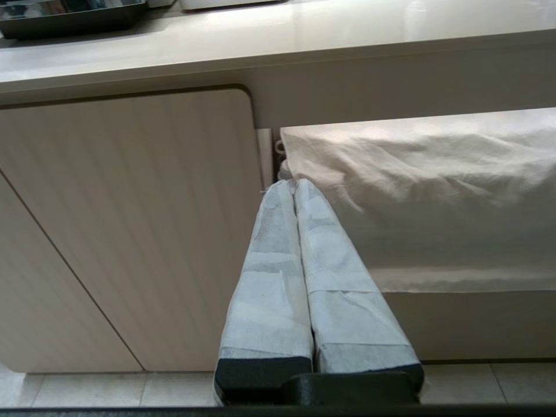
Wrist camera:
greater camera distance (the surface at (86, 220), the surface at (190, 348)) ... The surface at (190, 348).
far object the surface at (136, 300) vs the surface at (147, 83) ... The surface at (136, 300).
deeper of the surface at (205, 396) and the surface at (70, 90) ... The surface at (205, 396).
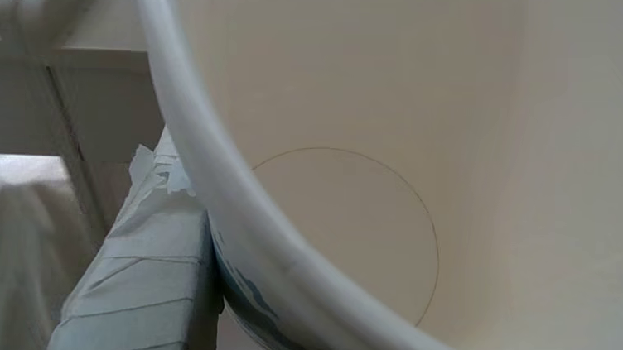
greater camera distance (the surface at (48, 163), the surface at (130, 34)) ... The surface at (48, 163).
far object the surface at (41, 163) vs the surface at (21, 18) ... The surface at (41, 163).
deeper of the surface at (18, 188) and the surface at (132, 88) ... The surface at (18, 188).
